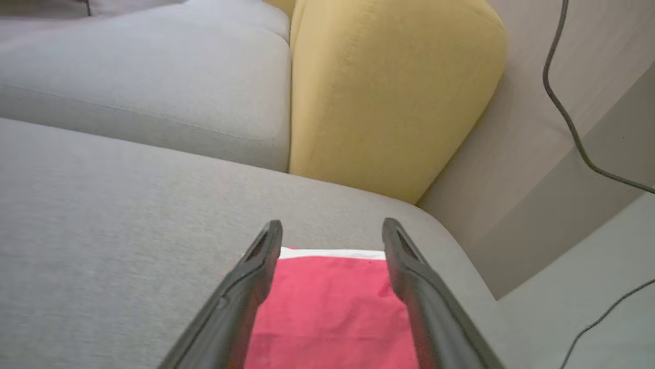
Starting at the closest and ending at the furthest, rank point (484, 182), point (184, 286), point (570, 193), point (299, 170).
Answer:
point (184, 286) → point (570, 193) → point (484, 182) → point (299, 170)

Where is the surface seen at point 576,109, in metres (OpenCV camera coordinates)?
(0.278, -0.085, 0.275)

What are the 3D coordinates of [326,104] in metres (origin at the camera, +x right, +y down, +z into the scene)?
(-0.003, -0.120, 0.381)

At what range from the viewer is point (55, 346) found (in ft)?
0.462

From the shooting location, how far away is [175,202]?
255 mm

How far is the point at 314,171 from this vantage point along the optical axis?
0.454 meters

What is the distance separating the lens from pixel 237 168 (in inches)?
13.10

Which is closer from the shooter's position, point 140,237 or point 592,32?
point 140,237

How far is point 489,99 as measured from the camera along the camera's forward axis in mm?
383

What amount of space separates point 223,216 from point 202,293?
86 millimetres

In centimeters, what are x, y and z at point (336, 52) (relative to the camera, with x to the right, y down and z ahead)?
(1.1, -18.1, 34.5)

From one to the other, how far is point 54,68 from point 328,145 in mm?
517

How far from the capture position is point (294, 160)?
0.452 m

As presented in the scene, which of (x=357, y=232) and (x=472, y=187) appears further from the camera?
(x=472, y=187)

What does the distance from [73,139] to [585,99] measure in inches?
23.03

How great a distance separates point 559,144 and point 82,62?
789 millimetres

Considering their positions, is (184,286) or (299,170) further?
(299,170)

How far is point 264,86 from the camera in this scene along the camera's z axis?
2.092 feet

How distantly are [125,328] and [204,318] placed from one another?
15.8 centimetres

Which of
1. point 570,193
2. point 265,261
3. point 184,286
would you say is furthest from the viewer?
point 570,193

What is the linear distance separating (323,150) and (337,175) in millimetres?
57

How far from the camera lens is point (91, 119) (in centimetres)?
39.2

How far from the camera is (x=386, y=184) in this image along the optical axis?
18.64 inches
